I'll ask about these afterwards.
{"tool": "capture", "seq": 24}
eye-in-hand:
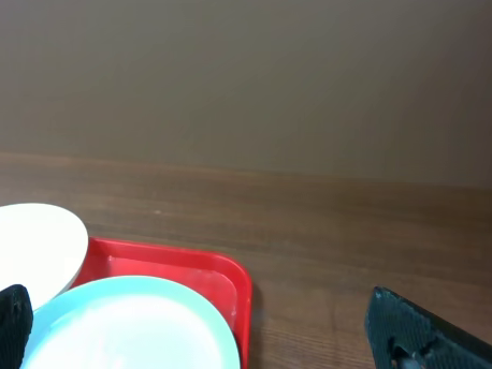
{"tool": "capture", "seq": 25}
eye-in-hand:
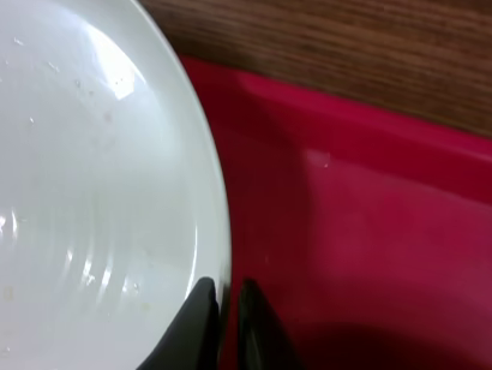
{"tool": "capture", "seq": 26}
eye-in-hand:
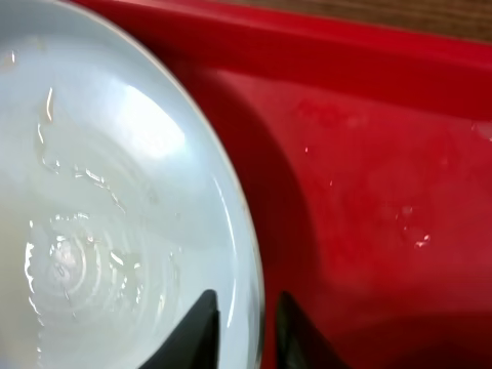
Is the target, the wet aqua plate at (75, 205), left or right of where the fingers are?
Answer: Left, judging by the image.
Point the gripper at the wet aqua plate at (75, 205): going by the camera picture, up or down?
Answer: Up, in the image.
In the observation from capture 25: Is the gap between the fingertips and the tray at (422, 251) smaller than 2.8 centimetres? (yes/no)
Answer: no
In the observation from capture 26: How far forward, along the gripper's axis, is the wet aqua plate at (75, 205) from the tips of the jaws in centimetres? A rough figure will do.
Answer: Close to 4 centimetres.
